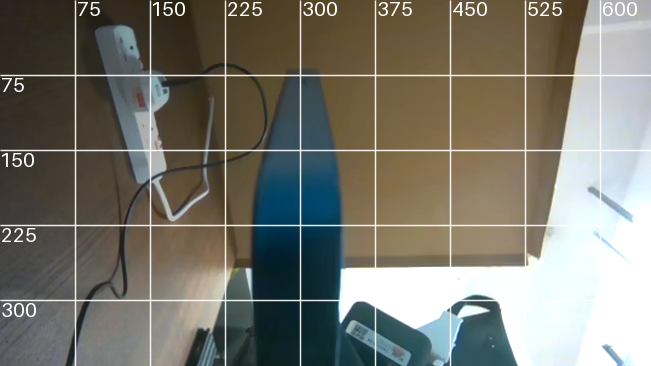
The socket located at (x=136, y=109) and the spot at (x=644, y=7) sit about 274 cm from each other.
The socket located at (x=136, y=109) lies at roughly 48 cm from the camera.
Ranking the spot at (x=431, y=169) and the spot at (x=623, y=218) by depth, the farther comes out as the spot at (x=623, y=218).
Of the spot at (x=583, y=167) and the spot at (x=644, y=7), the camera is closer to the spot at (x=644, y=7).
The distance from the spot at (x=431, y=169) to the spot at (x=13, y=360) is 82 cm.
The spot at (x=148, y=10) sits 61 cm from the camera.
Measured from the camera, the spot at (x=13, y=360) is 31 cm away.
